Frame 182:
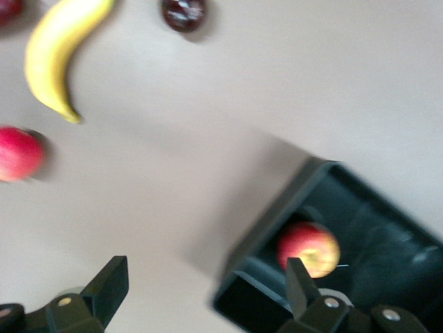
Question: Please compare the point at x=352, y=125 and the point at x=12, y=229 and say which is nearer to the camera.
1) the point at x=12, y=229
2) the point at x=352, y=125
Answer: 2) the point at x=352, y=125

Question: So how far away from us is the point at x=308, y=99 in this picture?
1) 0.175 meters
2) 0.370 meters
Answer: 2) 0.370 meters

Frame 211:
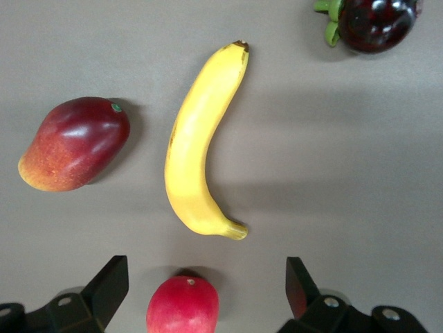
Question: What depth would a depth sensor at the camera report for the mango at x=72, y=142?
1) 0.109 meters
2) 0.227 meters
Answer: 2) 0.227 meters

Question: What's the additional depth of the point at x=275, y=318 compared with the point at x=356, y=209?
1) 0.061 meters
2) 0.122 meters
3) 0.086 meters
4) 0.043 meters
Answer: 4) 0.043 meters

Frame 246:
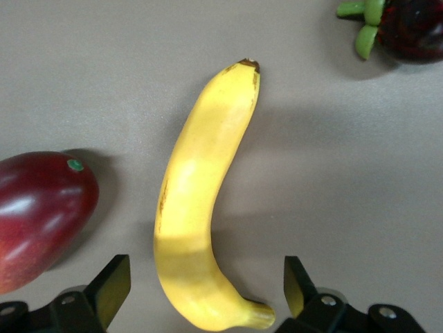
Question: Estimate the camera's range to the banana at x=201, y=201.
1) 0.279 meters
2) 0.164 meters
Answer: 2) 0.164 meters

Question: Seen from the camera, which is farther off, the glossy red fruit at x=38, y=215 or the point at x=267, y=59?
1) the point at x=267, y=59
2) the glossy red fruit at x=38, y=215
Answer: 1) the point at x=267, y=59

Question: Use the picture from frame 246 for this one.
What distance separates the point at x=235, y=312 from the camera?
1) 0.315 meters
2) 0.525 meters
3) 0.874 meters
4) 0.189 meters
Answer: 4) 0.189 meters

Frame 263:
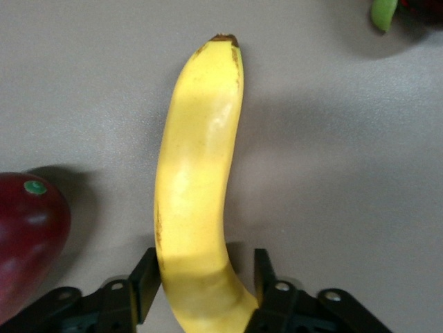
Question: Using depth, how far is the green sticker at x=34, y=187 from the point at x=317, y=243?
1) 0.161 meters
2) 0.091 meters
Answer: 1) 0.161 meters

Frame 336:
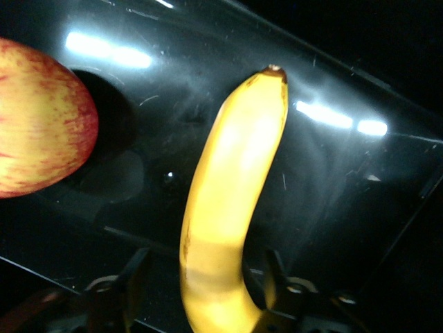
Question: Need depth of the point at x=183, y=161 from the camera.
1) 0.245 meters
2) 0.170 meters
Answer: 2) 0.170 meters

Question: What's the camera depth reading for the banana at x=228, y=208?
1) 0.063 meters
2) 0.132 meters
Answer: 2) 0.132 meters

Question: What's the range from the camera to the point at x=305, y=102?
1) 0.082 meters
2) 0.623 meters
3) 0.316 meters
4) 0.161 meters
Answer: 4) 0.161 meters

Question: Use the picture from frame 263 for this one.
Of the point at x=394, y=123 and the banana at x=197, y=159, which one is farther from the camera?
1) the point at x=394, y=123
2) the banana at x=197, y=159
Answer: 1) the point at x=394, y=123

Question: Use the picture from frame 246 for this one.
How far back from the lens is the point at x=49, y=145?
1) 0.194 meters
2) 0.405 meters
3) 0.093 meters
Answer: 1) 0.194 meters

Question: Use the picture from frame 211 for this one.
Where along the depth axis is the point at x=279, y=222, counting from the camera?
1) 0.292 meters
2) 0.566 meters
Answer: 1) 0.292 meters

